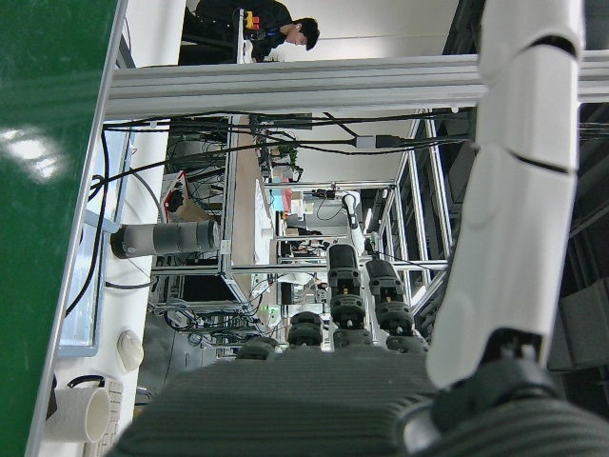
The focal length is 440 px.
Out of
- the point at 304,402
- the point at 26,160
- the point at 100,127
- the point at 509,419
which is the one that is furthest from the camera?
the point at 100,127

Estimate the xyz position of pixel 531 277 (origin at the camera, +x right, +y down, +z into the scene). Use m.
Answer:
(0.033, 0.007, 0.065)

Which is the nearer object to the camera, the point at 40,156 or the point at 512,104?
the point at 512,104

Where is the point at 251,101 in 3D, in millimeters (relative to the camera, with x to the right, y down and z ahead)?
(-66, -159, 540)

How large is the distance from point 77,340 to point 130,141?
405mm

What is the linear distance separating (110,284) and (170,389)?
0.940 m

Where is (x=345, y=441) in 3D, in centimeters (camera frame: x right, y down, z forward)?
(0.6, 3.3, 7.0)

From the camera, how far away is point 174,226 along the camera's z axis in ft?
3.227

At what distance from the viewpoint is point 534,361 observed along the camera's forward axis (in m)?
0.064

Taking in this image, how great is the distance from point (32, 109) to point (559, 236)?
0.994ft

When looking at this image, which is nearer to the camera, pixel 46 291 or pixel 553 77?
pixel 553 77

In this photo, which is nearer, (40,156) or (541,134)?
(541,134)

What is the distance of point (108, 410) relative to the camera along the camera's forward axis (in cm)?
72.8

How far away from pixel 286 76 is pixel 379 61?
11.5cm

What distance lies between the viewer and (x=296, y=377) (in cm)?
8.9

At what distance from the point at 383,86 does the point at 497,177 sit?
50.2cm

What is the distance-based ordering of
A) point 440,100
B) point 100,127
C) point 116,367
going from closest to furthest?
1. point 100,127
2. point 440,100
3. point 116,367

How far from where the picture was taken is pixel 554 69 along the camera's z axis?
69mm

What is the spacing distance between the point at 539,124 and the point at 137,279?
1132 mm

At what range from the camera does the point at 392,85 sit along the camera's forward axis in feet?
1.761

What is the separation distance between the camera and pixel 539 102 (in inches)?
2.68

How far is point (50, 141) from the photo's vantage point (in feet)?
0.955

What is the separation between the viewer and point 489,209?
6.9 centimetres
